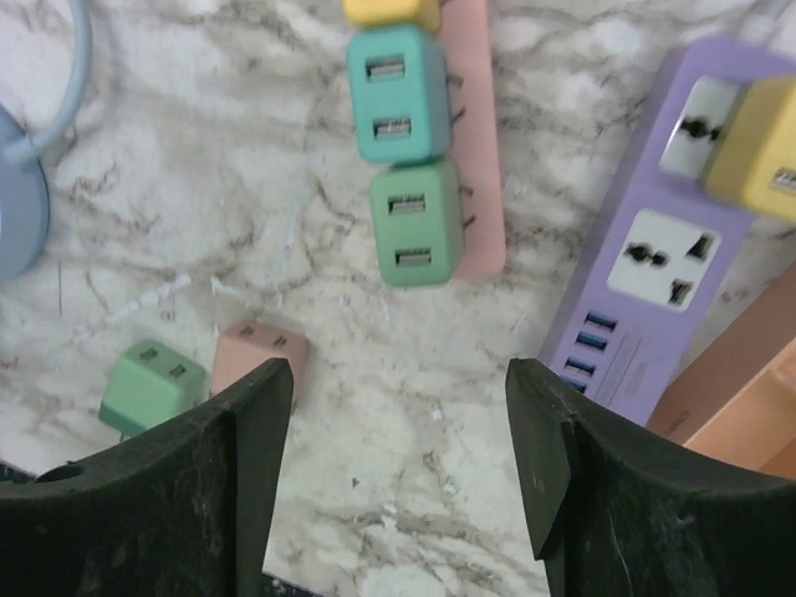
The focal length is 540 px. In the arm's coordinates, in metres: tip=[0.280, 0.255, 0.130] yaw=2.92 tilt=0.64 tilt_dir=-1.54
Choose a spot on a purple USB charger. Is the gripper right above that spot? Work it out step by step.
Purple USB charger: pixel (621, 336)
Where the gripper would land: (452, 277)
Offset right in the picture ~ 0.073 m
Offset up in the picture ~ -0.016 m
Picture right, in the arm's axes = (cos(yaw), sin(yaw)) = (cos(2.92), sin(2.92)) = (-0.976, 0.220)
Picture up, in the arm's axes = (-sin(yaw), cos(yaw)) = (-0.220, -0.976)
Move = offset right * picture right + offset up * picture up = 0.073 * (-0.976, 0.220) + (-0.016) * (-0.220, -0.976) = (-0.068, 0.032) m
Target = tip + move = (0.280, 0.255) + (-0.068, 0.032) = (0.212, 0.287) m
Length of the move = sqrt((-0.068)**2 + 0.032**2) = 0.075 m
Lined up (within 0.02 m)? 0.075 >= 0.02, so no
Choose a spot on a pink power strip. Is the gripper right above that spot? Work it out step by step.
Pink power strip: pixel (463, 37)
Where the gripper would land: (452, 277)
Offset right in the picture ~ 0.007 m
Offset up in the picture ~ 0.100 m
Picture right, in the arm's axes = (cos(yaw), sin(yaw)) = (cos(2.92), sin(2.92)) = (-0.976, 0.220)
Picture up, in the arm's axes = (-sin(yaw), cos(yaw)) = (-0.220, -0.976)
Move = offset right * picture right + offset up * picture up = 0.007 * (-0.976, 0.220) + 0.100 * (-0.220, -0.976) = (-0.029, -0.096) m
Target = tip + move = (0.280, 0.255) + (-0.029, -0.096) = (0.251, 0.159) m
Length of the move = sqrt((-0.029)**2 + (-0.096)**2) = 0.100 m
Lined up (within 0.02 m)? 0.100 >= 0.02, so no
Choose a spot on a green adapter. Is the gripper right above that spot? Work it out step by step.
Green adapter: pixel (416, 195)
Where the gripper would land: (452, 277)
Offset right in the picture ~ -0.004 m
Offset up in the picture ~ 0.044 m
Picture right, in the arm's axes = (cos(yaw), sin(yaw)) = (cos(2.92), sin(2.92)) = (-0.976, 0.220)
Picture up, in the arm's axes = (-sin(yaw), cos(yaw)) = (-0.220, -0.976)
Move = offset right * picture right + offset up * picture up = -0.004 * (-0.976, 0.220) + 0.044 * (-0.220, -0.976) = (-0.006, -0.044) m
Target = tip + move = (0.280, 0.255) + (-0.006, -0.044) = (0.274, 0.211) m
Length of the move = sqrt((-0.006)**2 + (-0.044)**2) = 0.044 m
Lined up (within 0.02 m)? 0.044 >= 0.02, so no
